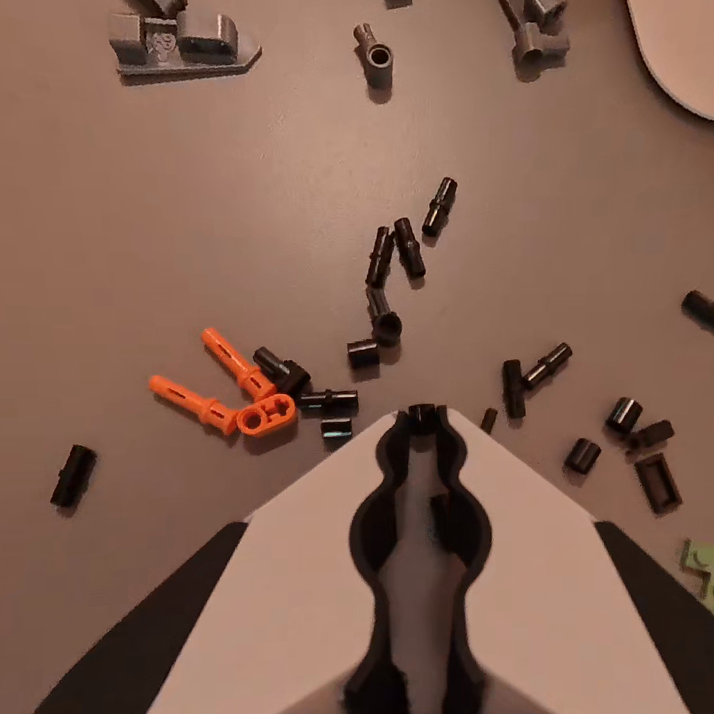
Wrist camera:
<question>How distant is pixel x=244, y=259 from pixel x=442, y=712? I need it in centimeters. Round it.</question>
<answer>About 14 centimeters.</answer>
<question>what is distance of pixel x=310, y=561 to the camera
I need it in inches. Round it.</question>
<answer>About 3 inches.</answer>
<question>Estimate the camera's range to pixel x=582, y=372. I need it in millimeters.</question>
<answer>About 158 millimeters.</answer>
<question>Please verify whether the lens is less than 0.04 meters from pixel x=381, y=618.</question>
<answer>No.</answer>
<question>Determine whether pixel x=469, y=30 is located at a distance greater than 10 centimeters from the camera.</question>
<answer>Yes.</answer>
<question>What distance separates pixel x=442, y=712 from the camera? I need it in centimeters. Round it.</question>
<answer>About 13 centimeters.</answer>
